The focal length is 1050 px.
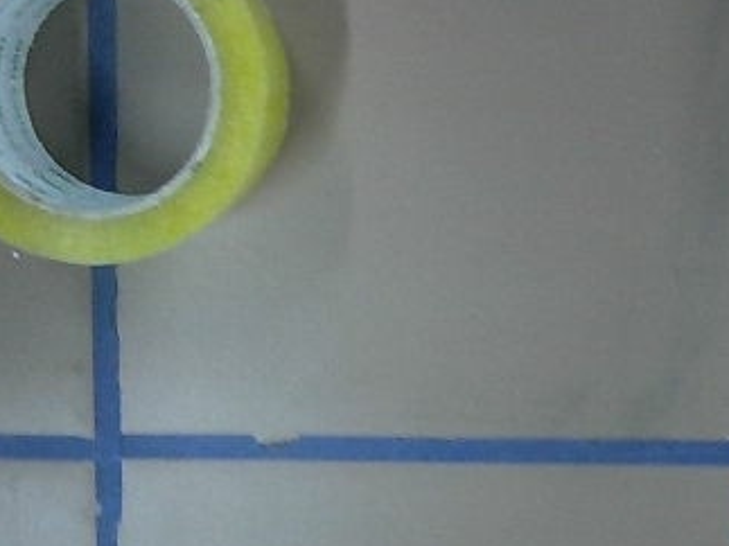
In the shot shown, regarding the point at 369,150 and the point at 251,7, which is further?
the point at 369,150

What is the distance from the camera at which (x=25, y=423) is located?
397mm

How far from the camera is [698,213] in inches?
14.43

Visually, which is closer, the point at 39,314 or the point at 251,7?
the point at 251,7

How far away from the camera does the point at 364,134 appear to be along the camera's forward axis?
1.215 ft

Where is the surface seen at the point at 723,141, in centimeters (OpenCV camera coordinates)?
(12.7, -4.7, 36.2)

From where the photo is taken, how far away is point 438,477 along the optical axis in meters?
0.39

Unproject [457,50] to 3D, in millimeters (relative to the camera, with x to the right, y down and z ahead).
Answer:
(32, -78, 363)

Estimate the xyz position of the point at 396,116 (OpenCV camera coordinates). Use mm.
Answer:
(11, -55, 368)

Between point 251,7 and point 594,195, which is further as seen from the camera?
point 594,195

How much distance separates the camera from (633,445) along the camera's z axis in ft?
1.25

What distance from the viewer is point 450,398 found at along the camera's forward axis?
1.260 ft

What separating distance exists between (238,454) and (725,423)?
0.589ft

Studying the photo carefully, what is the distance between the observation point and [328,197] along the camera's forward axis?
375 mm

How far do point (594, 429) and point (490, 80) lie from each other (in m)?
0.13

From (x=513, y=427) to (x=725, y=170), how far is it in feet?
0.39

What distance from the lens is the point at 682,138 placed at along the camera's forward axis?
1.189ft

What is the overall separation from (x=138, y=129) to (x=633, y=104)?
0.17 meters

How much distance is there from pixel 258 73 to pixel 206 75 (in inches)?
2.18

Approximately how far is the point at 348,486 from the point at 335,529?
0.057ft

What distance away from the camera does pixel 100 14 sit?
0.37 meters
